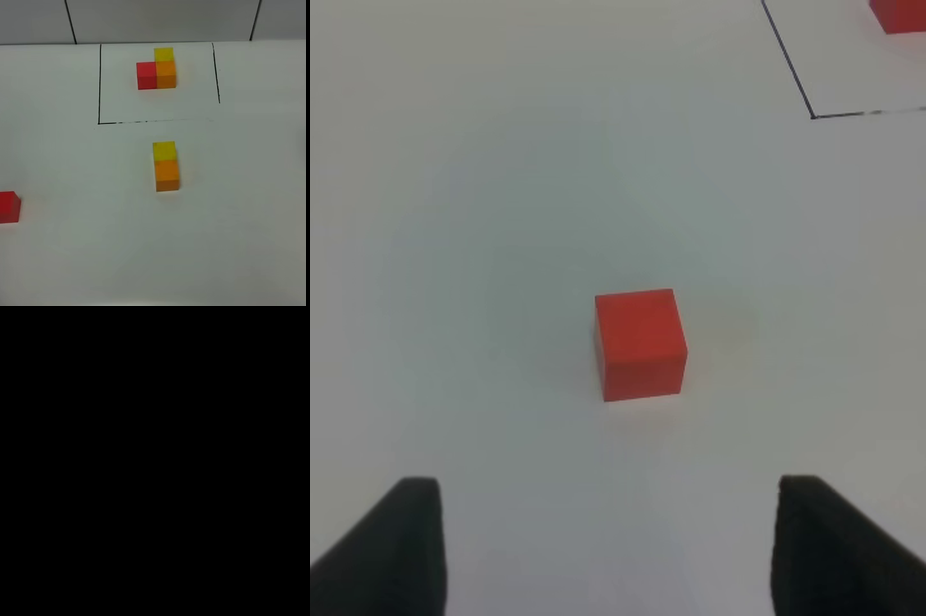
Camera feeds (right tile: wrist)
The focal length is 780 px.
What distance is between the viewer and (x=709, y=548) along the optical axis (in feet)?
1.092

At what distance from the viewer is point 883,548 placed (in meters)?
0.098

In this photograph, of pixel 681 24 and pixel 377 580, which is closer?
pixel 377 580

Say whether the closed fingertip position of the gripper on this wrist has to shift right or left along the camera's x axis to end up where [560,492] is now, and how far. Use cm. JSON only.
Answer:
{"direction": "left", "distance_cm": 2.5}

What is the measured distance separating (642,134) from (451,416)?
0.241 meters

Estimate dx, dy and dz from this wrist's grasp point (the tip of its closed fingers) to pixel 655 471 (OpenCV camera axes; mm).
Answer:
(17, 44, 232)

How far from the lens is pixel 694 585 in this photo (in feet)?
1.059

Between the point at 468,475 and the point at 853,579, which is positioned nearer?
the point at 853,579

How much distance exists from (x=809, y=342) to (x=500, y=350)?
0.160 meters

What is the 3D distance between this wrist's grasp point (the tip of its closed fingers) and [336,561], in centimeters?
4.6

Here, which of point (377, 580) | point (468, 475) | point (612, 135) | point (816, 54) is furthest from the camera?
point (816, 54)

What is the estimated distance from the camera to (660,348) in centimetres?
35.1

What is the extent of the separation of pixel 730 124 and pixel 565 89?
0.117 m

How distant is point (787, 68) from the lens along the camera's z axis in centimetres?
56.4

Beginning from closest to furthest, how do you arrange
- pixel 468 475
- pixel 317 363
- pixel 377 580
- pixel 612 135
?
pixel 377 580 < pixel 468 475 < pixel 317 363 < pixel 612 135

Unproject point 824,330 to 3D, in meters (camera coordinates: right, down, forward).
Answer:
(0.109, 0.012, 0.413)

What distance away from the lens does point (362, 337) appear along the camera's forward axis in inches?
15.72

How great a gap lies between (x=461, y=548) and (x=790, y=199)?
11.11 inches

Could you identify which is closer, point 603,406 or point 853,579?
point 853,579

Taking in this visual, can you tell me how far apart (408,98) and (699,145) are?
0.201m

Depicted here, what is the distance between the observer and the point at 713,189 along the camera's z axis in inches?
18.97

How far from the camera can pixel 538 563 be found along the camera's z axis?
325mm

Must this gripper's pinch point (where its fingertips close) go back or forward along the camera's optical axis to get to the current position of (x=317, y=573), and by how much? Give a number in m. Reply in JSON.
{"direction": "back", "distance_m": 0.034}

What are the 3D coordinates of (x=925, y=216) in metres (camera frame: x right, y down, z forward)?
(0.182, -0.054, 0.472)

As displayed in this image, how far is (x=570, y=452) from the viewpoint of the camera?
0.360 metres

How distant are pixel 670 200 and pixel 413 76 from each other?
21.5 centimetres

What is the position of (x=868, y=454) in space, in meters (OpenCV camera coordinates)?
(0.116, 0.068, 0.365)
